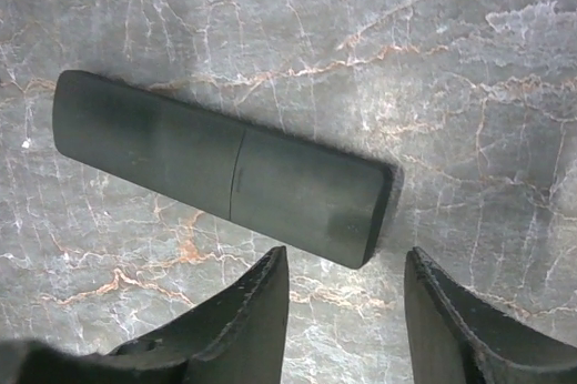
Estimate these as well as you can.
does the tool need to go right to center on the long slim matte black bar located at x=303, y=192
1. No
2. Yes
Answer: 1
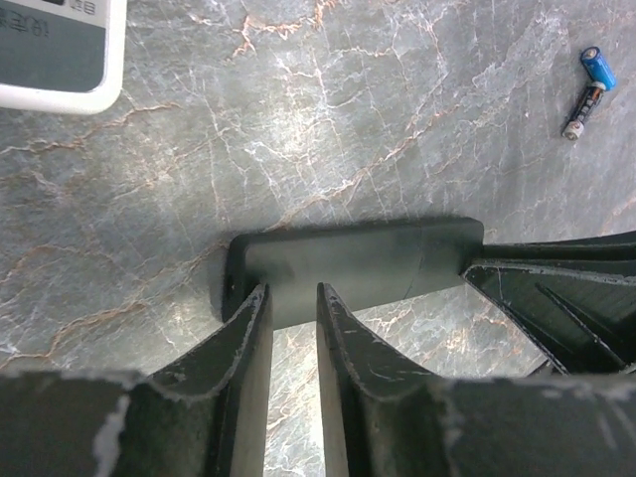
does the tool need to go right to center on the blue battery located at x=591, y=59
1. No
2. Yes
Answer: 2
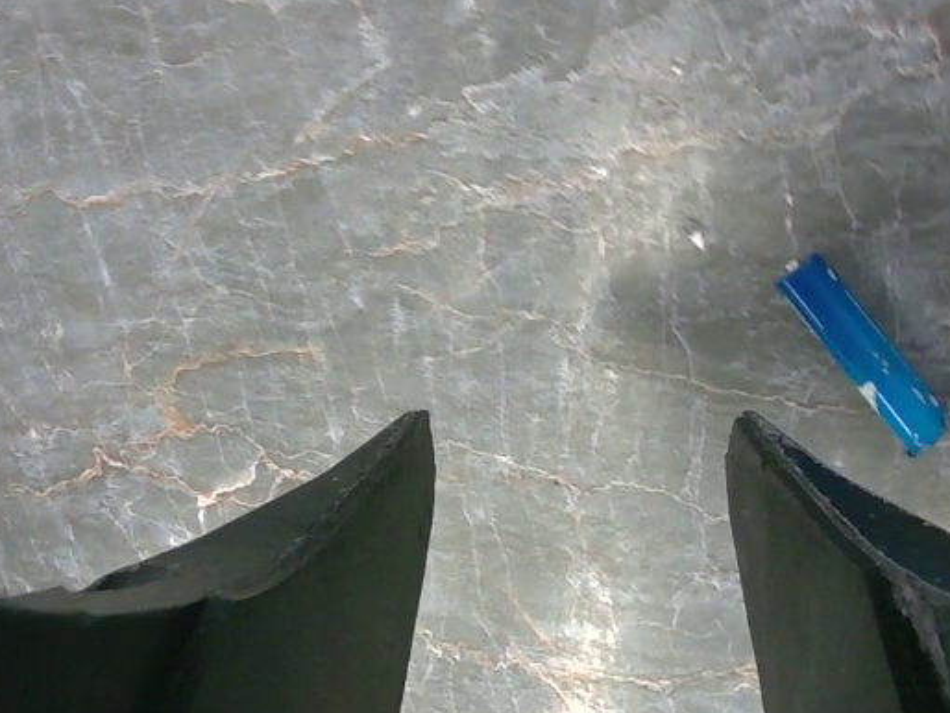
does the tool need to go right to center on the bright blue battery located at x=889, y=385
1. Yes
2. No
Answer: 1
